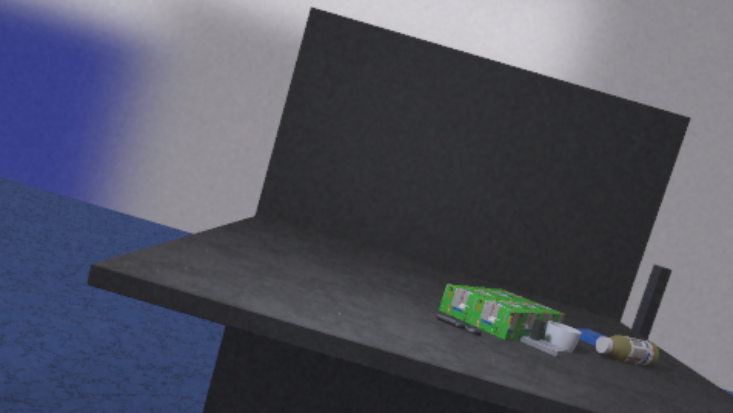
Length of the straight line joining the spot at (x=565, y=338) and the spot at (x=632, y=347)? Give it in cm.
14.5 cm.
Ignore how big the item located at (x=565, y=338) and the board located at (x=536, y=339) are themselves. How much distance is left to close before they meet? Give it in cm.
1.3 cm.
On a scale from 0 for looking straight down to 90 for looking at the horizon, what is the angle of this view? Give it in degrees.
86 deg.
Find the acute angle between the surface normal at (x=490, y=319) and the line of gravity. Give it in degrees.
90 deg.
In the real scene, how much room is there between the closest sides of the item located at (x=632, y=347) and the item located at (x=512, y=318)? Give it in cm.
7.3 cm.
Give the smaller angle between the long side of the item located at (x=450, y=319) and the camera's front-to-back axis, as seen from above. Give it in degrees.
58 deg.
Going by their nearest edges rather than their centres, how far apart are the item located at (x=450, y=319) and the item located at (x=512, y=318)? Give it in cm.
4.9 cm.
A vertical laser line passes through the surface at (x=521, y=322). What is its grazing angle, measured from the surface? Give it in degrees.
0 deg.
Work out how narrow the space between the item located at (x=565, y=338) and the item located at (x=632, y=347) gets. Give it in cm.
5.0 cm.
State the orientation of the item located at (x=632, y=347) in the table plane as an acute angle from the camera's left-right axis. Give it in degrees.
21 deg.
